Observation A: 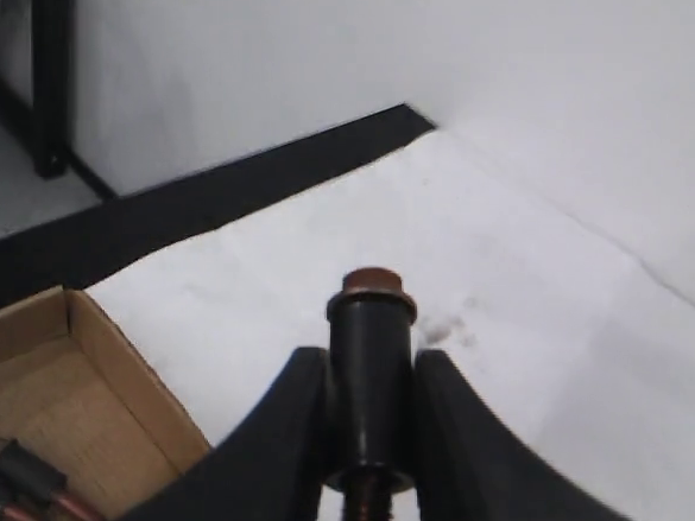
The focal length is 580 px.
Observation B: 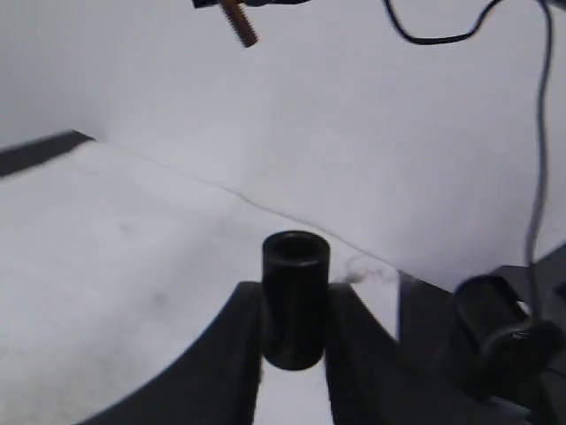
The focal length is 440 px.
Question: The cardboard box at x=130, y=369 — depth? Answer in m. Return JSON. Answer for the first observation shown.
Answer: {"value_m": 0.368}

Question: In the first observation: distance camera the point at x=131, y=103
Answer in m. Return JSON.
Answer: {"value_m": 1.194}

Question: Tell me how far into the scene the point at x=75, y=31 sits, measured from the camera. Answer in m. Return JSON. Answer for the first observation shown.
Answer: {"value_m": 1.217}

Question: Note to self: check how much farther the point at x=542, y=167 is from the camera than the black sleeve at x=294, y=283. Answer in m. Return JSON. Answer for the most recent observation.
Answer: {"value_m": 0.515}

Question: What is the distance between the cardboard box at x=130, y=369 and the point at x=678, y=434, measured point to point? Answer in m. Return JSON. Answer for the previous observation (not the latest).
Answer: {"value_m": 0.450}

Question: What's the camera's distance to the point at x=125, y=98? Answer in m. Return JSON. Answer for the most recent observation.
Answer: {"value_m": 0.763}

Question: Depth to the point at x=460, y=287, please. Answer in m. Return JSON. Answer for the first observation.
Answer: {"value_m": 0.556}

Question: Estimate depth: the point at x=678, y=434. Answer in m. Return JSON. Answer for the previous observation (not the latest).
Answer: {"value_m": 0.514}

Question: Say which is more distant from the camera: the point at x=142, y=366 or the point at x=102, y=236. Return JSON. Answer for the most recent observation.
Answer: {"value": "point at x=102, y=236"}

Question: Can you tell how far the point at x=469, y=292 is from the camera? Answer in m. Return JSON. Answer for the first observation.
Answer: {"value_m": 0.554}

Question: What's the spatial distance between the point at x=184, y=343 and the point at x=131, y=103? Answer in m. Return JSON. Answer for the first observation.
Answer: {"value_m": 0.917}

